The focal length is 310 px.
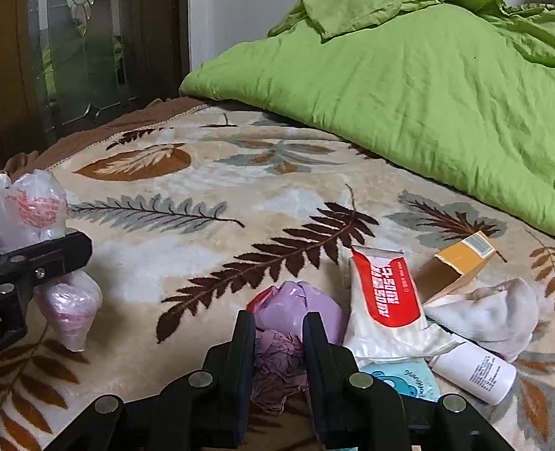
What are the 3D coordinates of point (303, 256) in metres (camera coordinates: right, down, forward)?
(0.022, 0.027, 0.261)

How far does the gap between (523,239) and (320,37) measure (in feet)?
1.599

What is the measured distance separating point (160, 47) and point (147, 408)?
3.776ft

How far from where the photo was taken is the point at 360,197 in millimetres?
342

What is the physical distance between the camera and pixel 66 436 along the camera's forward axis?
4.6cm

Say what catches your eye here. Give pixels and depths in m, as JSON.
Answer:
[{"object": "green duvet", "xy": [457, 93], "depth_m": 0.409}, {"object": "lilac bag", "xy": [299, 305], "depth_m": 0.171}, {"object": "red-and-white packet", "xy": [387, 295], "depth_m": 0.181}, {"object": "crumpled purple wrapper", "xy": [276, 363], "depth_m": 0.106}, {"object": "white tube", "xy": [475, 365], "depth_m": 0.151}, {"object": "white cloth", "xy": [492, 312], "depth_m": 0.164}]

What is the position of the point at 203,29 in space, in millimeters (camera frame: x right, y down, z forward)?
(-278, -743, 975)

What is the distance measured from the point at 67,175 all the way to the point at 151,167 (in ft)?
0.445

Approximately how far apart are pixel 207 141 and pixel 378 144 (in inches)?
10.31

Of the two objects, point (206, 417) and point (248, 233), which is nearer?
point (206, 417)

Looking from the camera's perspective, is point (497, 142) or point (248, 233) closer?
point (248, 233)

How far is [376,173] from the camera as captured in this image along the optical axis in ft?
1.295

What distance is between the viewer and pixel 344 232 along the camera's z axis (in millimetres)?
293

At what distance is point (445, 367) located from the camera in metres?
0.165

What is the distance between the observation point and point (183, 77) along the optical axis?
3.400 feet

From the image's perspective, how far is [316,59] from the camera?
497mm

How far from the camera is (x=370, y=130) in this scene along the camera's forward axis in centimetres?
44.3

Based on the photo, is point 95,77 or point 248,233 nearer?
point 248,233
